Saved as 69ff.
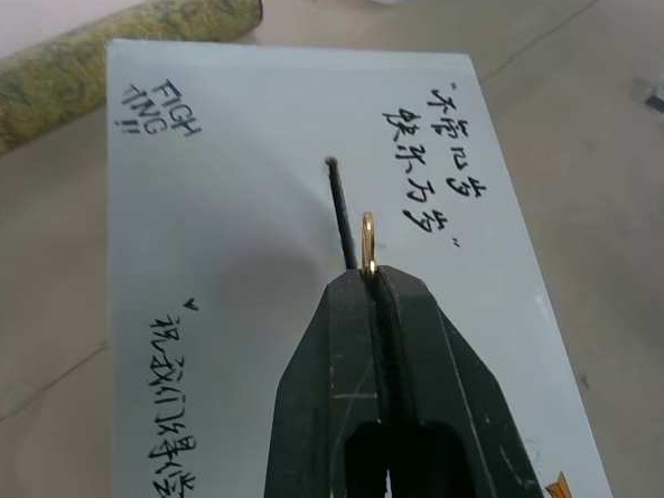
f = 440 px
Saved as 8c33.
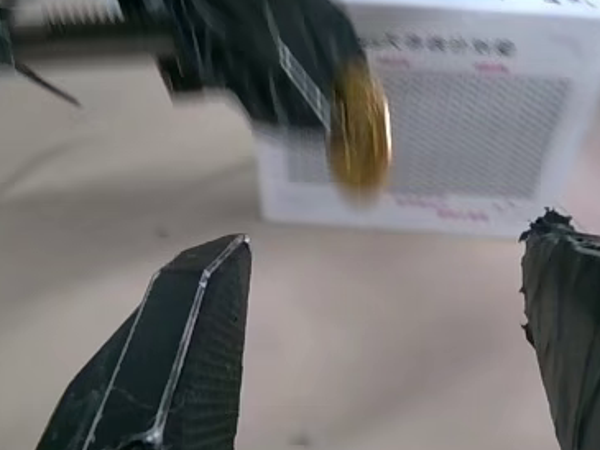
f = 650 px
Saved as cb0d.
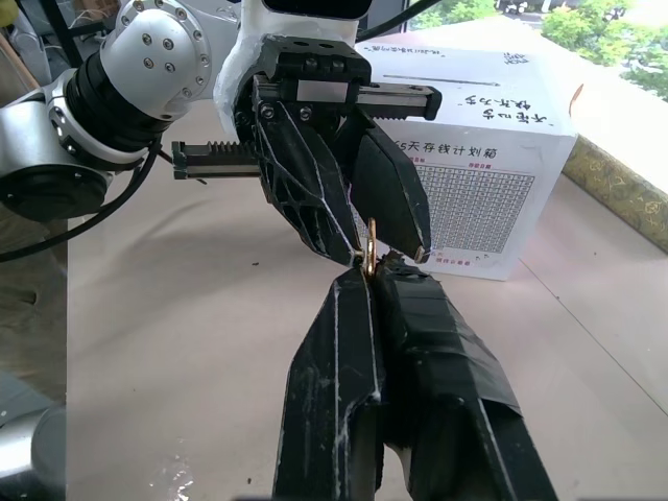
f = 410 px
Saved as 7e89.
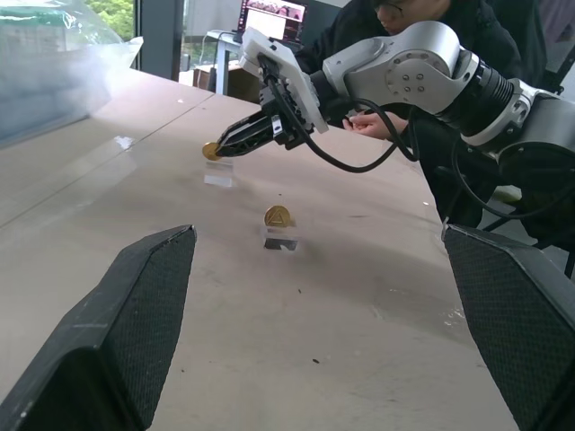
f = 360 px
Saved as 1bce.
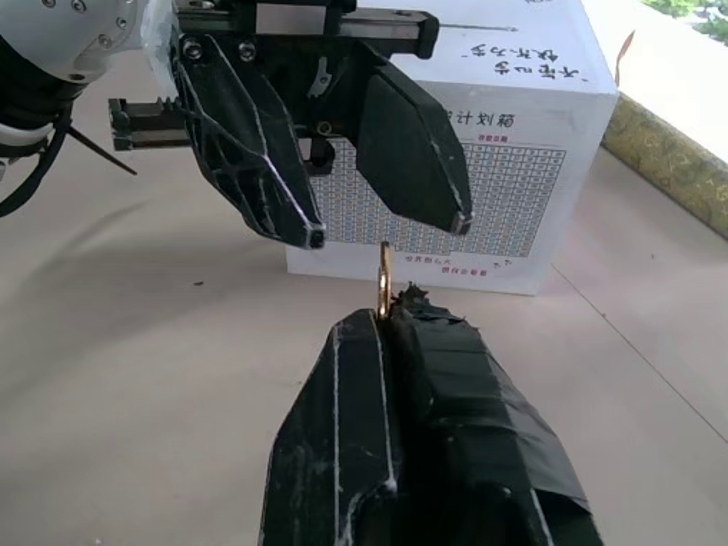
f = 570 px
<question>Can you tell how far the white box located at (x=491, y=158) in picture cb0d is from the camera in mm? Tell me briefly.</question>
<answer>Somewhere near 326 millimeters.</answer>
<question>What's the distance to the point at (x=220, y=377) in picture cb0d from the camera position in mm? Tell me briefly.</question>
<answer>Its depth is about 301 millimeters.</answer>
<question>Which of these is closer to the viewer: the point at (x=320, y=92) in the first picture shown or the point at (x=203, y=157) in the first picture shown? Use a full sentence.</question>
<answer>That would be the point at (x=203, y=157) in the first picture shown.</answer>
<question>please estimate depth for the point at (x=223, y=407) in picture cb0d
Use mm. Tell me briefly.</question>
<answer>286 millimeters from the camera.</answer>
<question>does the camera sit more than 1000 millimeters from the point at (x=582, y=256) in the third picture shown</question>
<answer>No.</answer>
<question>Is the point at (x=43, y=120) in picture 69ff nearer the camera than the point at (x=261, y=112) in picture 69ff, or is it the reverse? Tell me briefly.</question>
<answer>That would be the point at (x=261, y=112) in picture 69ff.</answer>
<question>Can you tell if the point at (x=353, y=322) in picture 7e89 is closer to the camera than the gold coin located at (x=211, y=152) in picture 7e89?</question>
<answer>Yes.</answer>
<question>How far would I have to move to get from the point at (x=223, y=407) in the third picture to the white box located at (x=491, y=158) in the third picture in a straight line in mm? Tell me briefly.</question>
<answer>Best guess: 278 millimeters.</answer>
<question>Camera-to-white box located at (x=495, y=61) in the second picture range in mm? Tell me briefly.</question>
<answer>Depth: 339 millimeters.</answer>
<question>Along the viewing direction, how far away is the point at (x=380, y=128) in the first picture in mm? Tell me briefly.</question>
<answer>Close to 145 millimeters.</answer>
